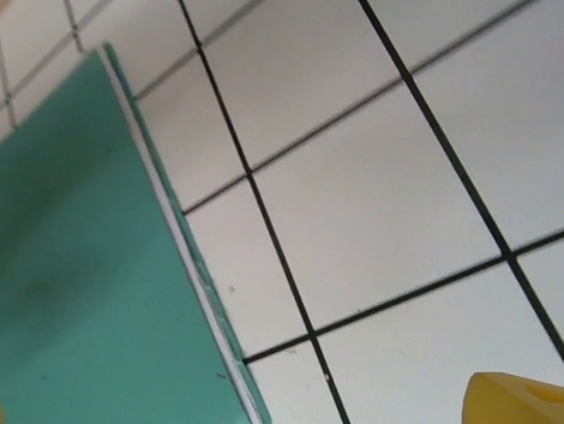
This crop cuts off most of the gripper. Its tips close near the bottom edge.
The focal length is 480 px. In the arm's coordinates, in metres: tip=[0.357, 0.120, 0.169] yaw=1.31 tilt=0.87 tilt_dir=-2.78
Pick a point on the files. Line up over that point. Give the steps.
Files: pixel (183, 255)
Spot straight below the gripper: (419, 356)
Offset right in the image: about -0.135 m
Offset up in the image: about 0.060 m
Image right, in the arm's axes = (cos(yaw), sin(yaw)) = (cos(1.31), sin(1.31)) = (0.258, 0.966)
Image up, in the arm's axes = (-sin(yaw), cos(yaw)) = (-0.966, 0.258)
Move = offset right * image right + offset up * image up = -0.135 * (0.258, 0.966) + 0.060 * (-0.966, 0.258) = (-0.093, -0.115) m
New position = tip + move = (0.357, 0.120) + (-0.093, -0.115) = (0.264, 0.005) m
Distance to move = sqrt((-0.093)^2 + (-0.115)^2) = 0.148 m
Already lined up (within 0.02 m)? 0.148 >= 0.02, so no
